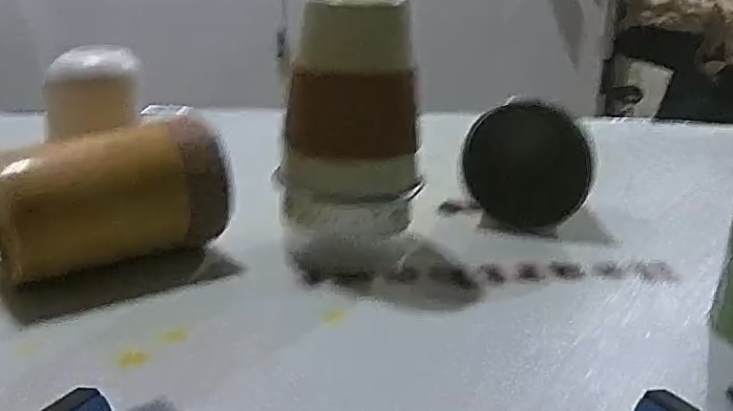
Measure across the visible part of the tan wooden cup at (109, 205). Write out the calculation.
Actual size ~ 6.4 cm
Edge pixels: (95, 134), (121, 259)
Size in pixels = sqrt((121 - 95)**2 + (259 - 134)**2) = 128 px
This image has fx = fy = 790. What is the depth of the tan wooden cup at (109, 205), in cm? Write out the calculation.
Distance from the camera = focal length * actual size / size in pixels = 790 * 6.4 / 128 = 39.5 cm
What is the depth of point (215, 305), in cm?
37.6
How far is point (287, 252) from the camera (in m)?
0.44
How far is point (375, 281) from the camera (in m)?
0.41
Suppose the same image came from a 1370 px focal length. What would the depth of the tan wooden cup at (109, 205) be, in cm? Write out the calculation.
Distance from the camera = focal length * actual size / size in pixels = 1370 * 6.4 / 128 = 68.5 cm
